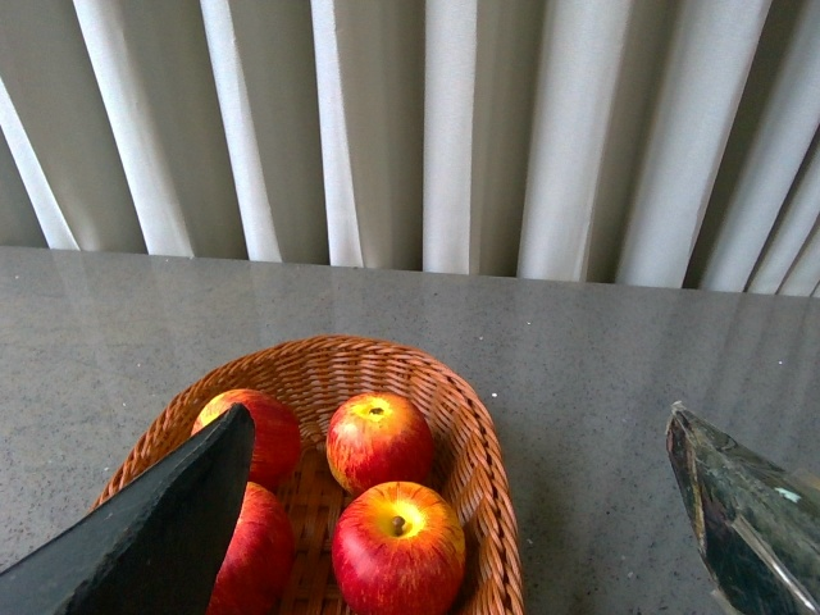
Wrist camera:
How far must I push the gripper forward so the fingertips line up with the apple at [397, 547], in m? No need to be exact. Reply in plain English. The along-axis distance from the fingertips to the apple at [397, 547] works out to 0.08 meters.
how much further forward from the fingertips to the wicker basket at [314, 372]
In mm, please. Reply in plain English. Depth-wise, along the approach, the wicker basket at [314, 372] lies in front of the fingers by 268 millimeters.
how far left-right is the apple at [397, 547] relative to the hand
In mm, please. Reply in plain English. I need to move sideways to line up with the apple at [397, 547], and the move is 14 millimeters to the left.
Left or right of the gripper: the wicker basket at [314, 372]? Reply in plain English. In the photo, the wicker basket at [314, 372] is found to the left of the gripper.
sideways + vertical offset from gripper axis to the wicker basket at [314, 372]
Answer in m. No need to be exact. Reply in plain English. The sideways and vertical offset from the gripper's axis to the wicker basket at [314, 372] is 0.09 meters to the left and 0.18 meters down.
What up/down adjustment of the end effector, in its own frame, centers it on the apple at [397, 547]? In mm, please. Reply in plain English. The up/down offset of the apple at [397, 547] from the tool axis, in the tool frame, is 155 millimeters down.
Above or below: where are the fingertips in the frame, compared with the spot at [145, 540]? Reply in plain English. In the frame, the fingertips are above the spot at [145, 540].
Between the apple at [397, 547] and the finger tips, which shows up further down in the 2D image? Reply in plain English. In the 2D image, the apple at [397, 547] appears further down.
